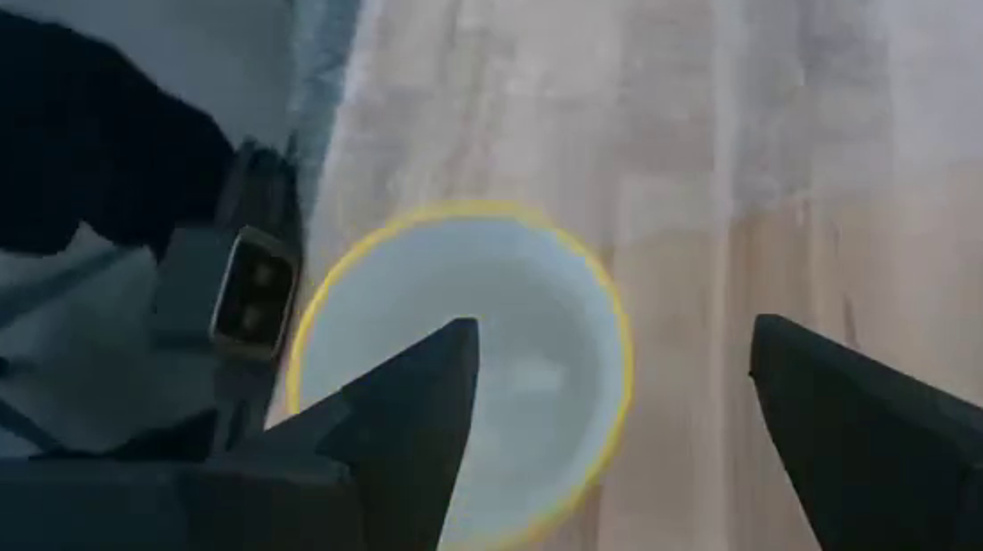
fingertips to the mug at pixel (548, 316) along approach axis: 4.0 centimeters.
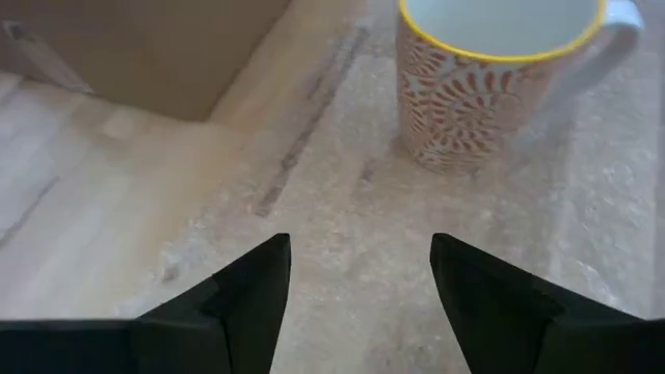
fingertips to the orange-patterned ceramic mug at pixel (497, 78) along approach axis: 4.9 centimeters.
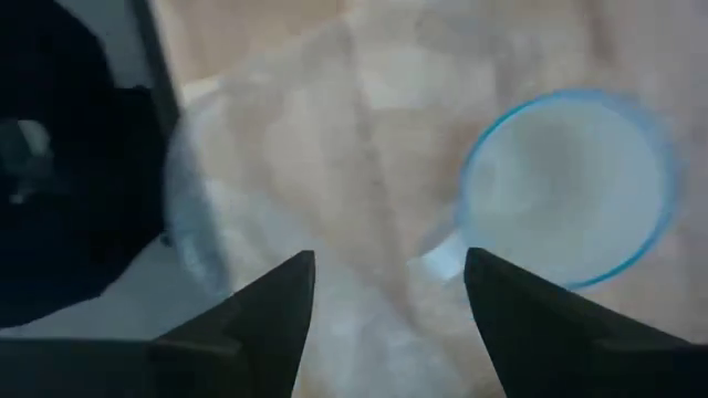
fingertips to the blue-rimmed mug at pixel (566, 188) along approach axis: 13.3 centimeters.
